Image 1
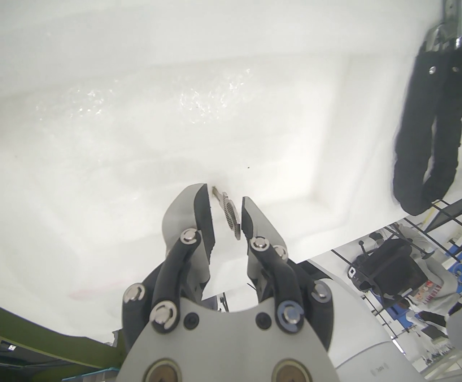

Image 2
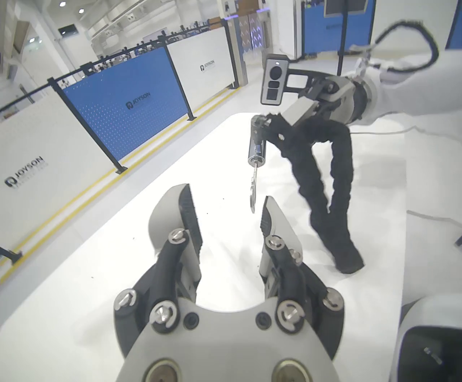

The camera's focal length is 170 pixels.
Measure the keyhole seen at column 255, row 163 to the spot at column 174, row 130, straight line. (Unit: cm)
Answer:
293.2 centimetres
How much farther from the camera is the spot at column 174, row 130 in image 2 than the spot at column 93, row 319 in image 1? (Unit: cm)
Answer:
256.1 centimetres
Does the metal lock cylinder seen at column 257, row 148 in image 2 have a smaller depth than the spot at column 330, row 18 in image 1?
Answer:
No
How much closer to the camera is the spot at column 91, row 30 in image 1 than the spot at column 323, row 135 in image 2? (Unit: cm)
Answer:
10.0 centimetres
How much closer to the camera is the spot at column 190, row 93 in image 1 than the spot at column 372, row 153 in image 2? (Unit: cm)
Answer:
26.0 centimetres
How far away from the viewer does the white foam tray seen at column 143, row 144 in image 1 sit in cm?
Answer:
12.2 centimetres
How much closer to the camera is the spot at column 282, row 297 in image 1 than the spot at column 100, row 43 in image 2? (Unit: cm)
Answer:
289.7 centimetres
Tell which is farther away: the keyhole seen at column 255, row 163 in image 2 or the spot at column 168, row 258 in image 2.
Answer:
The keyhole seen at column 255, row 163 in image 2
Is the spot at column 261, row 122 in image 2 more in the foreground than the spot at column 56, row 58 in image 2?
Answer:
Yes
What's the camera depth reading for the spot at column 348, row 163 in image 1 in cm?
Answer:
18.4 centimetres
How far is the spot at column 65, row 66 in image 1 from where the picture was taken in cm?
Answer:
9.0 centimetres
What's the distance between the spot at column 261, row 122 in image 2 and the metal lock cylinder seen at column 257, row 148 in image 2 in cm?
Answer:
2.6 centimetres
